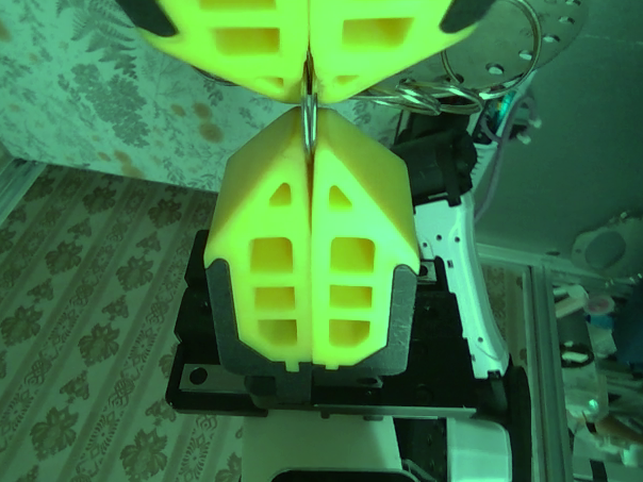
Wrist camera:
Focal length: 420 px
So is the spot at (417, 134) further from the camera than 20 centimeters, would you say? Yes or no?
Yes.
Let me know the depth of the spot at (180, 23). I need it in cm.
6.0 centimeters.
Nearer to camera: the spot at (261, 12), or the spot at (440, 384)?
The spot at (261, 12).
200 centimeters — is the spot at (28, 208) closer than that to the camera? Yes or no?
Yes.
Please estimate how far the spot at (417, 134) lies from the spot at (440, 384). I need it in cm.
35.0 centimeters.
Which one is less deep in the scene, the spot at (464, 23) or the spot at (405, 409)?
The spot at (464, 23).
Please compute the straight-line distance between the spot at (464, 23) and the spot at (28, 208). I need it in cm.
96.1 centimeters.
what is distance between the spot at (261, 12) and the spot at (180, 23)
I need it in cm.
1.2 centimeters.
